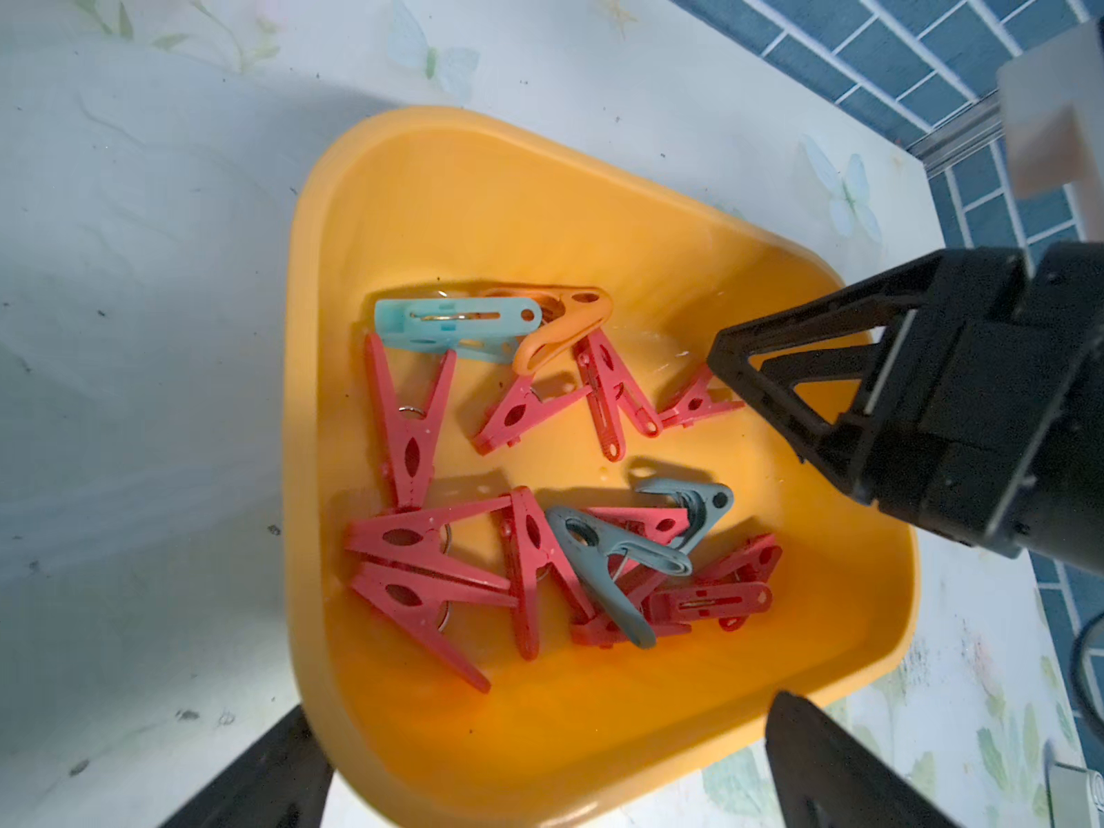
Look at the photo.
Q: Suppose the image is mirrored top-to-bottom; is the red clothespin at 410,435 then positioned lower in it than the red peg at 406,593?
A: yes
Q: Cropping slivers off the image's upper edge, which object is lost sooner, the teal clothespin at 475,329 or the red peg?
A: the teal clothespin
